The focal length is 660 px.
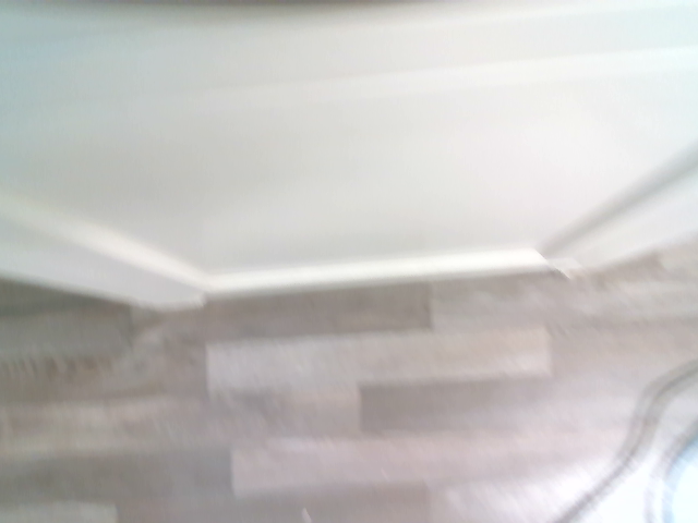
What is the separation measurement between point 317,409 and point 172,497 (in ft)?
0.697

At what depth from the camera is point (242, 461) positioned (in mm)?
842

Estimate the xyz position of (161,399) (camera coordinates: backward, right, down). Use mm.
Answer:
(-852, -241, 184)

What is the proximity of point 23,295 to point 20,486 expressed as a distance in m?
0.243

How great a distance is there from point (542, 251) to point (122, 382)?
547 millimetres

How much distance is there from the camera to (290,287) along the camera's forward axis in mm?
834

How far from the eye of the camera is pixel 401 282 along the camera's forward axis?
854mm

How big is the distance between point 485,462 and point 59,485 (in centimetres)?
53.9

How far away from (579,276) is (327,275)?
0.324 m

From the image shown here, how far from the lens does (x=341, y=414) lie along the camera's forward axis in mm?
844

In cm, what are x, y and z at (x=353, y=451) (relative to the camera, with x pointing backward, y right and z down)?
(-83.9, 0.4, 24.8)

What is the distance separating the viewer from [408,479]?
834 millimetres

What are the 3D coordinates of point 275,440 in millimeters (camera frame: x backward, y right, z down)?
(-843, -95, 236)

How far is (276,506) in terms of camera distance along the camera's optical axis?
83.6 cm

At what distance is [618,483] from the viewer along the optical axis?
2.711ft

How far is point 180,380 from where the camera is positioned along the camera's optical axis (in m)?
0.854

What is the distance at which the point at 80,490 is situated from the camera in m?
0.845

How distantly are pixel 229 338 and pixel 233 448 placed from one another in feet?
0.456
